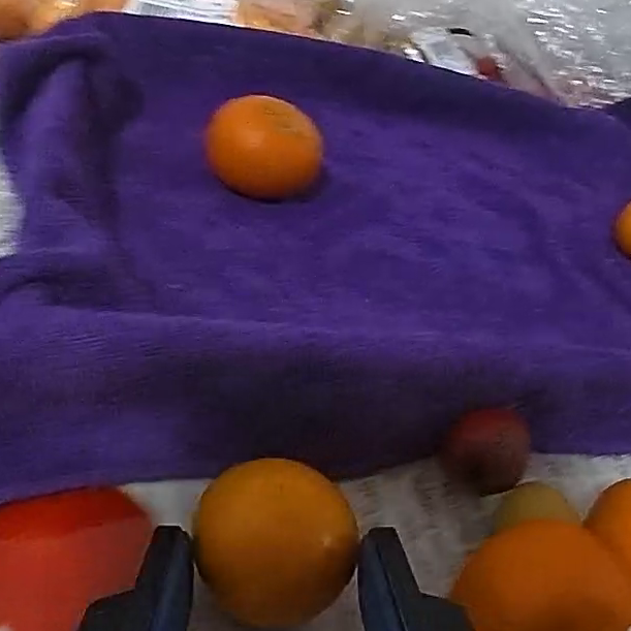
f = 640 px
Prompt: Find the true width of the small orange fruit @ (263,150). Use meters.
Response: approximately 0.042 m

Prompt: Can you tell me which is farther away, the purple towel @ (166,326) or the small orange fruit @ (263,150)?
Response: the small orange fruit

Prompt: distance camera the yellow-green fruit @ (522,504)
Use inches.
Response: approximately 6.0 in

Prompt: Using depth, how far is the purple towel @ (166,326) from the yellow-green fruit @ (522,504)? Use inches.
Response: approximately 3.9 in

